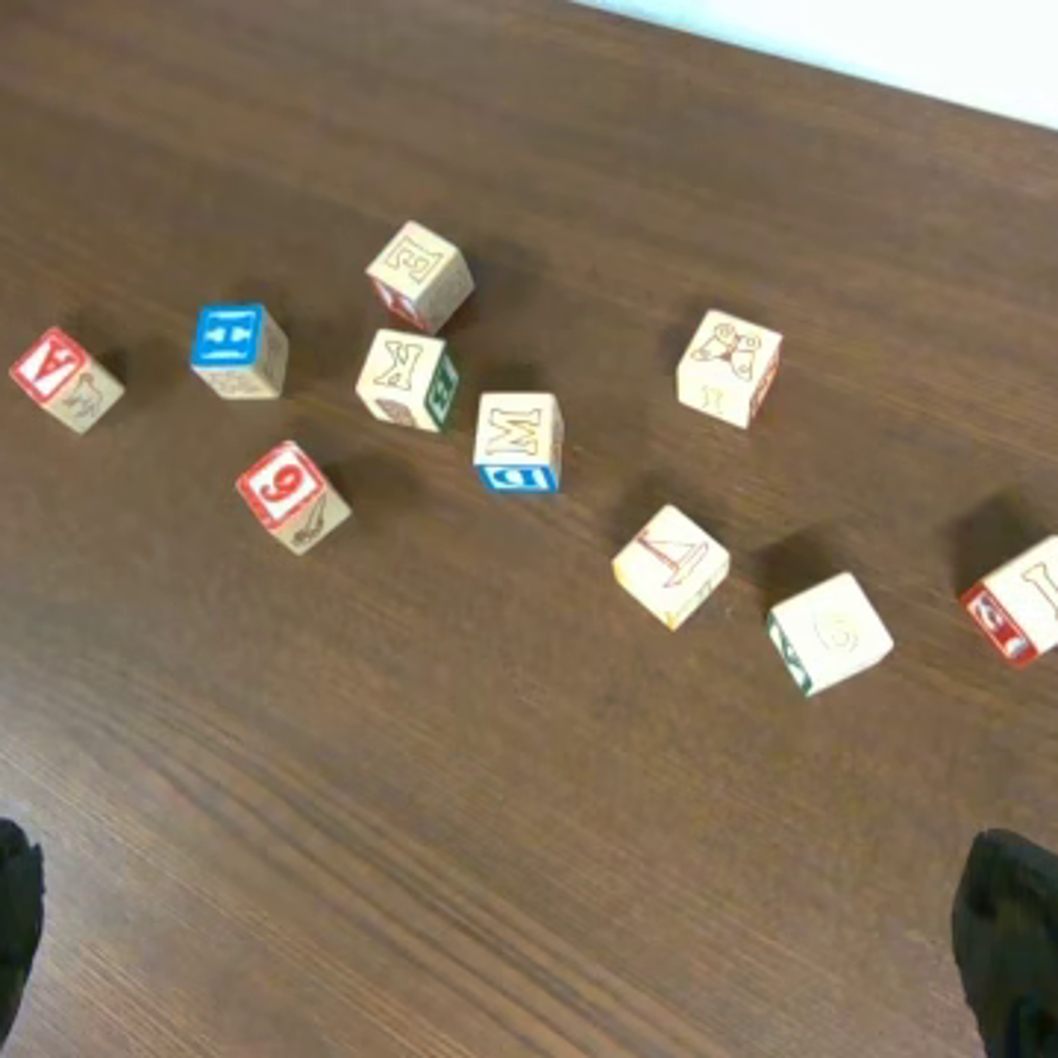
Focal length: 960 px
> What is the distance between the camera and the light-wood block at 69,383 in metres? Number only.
0.423
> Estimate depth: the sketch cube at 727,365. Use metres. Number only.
0.366
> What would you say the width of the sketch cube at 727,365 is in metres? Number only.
0.035
